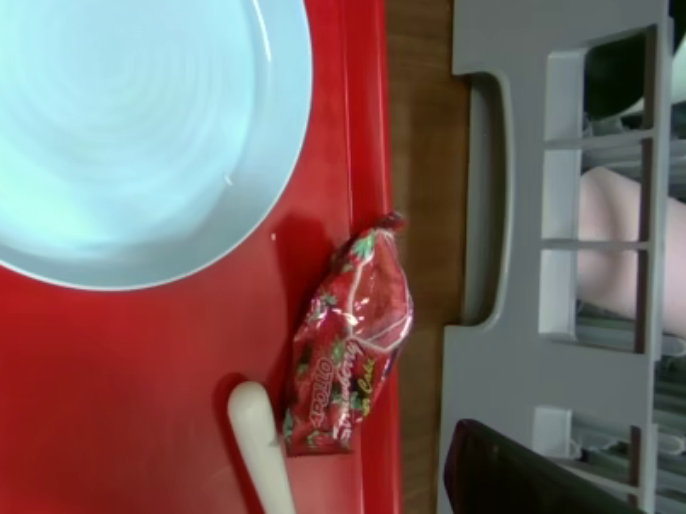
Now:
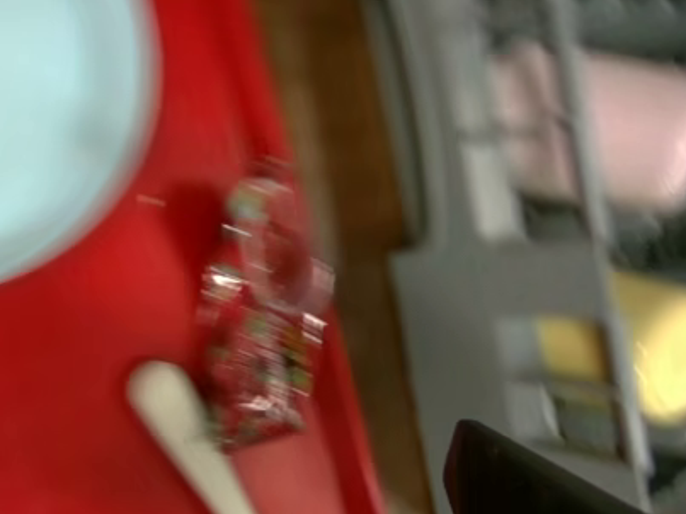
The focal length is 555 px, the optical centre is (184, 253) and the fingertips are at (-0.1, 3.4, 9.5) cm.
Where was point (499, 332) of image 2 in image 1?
[536, 416]
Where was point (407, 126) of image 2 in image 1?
[487, 215]
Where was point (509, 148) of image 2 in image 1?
[581, 260]
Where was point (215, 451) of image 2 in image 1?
[281, 459]
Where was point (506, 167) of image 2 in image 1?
[573, 276]
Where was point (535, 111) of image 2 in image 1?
[610, 233]
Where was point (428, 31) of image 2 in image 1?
[534, 143]
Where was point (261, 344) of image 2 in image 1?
[338, 368]
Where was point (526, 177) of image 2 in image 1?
[589, 289]
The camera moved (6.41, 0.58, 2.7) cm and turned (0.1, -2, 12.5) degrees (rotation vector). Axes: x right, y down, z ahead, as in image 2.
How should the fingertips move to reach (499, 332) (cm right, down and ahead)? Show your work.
Match in image 1: (536, 416)
Lens distortion: small
Without the rotation = (536, 416) rotated by (-0.1, 2, -12.5) degrees = (592, 337)
Disparity in x = 592 − 499 = 93 px
Pixels from centre = 592 − 184 = 408 px
Depth = (focal length × move right − pixels from centre × move ahead) / disparity = (555 × 6.41 − 408 × 2.7) / 93 = (3557.55 − 1101.6) / 93 = 2455.95 / 93 = 26.4 cm
Right of the camera ≈ 15.1 cm
Down from the camera ≈ 3.8 cm
From the fingertips = (right, down, depth) − fingertips = (15.1, 3.8, 26.4) − (-0.1, 3.4, 9.5) = (15.2, 0.4, 16.9) cm
Between the fingers? no
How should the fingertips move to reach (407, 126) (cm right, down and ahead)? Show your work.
Match in image 1: (487, 215)
Lens distortion: small
Without the rotation = (487, 215) rotated by (-0.1, 2, -12.5) degrees = (497, 147)
Disparity in x = 497 − 407 = 90 px
Pixels from centre = 497 − 184 = 313 px
Depth = (focal length × move right − pixels from centre × move ahead) / disparity = (555 × 6.41 − 313 × 2.7) / 90 = (3557.55 − 845.1) / 90 = 2712.45 / 90 = 30.1 cm
Right of the camera ≈ 12.3 cm
Down from the camera ≈ -7.0 cm
From the fingertips = (right, down, depth) − fingertips = (12.3, -7.0, 30.1) − (-0.1, 3.4, 9.5) = (12.4, -10.4, 20.6) cm
Between the fingers? no
